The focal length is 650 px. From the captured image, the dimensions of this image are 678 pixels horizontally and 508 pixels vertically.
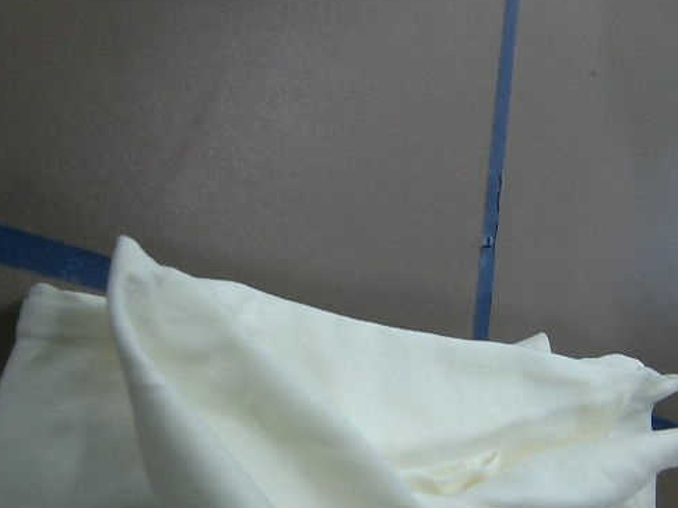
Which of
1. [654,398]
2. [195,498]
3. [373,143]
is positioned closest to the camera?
[195,498]

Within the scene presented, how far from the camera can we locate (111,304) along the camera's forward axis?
0.172 meters

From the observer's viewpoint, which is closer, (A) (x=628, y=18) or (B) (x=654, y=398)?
(B) (x=654, y=398)

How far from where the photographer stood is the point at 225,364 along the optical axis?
0.605ft

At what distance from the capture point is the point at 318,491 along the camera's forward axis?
0.190 metres

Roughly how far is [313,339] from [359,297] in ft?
0.108

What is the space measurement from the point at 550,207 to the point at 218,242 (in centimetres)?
18.6

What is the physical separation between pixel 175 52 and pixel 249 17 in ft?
0.109

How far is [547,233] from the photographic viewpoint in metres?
0.318

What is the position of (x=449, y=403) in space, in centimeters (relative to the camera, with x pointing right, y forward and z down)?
(4.1, 23.7, 5.5)

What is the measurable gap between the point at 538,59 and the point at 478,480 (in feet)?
0.711

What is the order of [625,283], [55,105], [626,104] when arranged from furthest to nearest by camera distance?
[626,104] → [625,283] → [55,105]

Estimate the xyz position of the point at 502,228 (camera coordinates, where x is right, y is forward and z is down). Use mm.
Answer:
(75, 297, -12)

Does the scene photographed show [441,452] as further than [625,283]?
No

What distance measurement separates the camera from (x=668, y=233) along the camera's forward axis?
15.69 inches

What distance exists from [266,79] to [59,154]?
0.249 feet

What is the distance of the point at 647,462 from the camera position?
0.779 ft

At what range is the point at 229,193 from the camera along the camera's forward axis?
211 mm

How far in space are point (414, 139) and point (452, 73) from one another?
44 millimetres

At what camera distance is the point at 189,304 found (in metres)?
0.182

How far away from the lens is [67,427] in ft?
0.550

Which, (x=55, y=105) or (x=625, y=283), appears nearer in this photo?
(x=55, y=105)

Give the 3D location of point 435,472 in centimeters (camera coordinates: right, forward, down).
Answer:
(3.3, 22.3, 7.6)
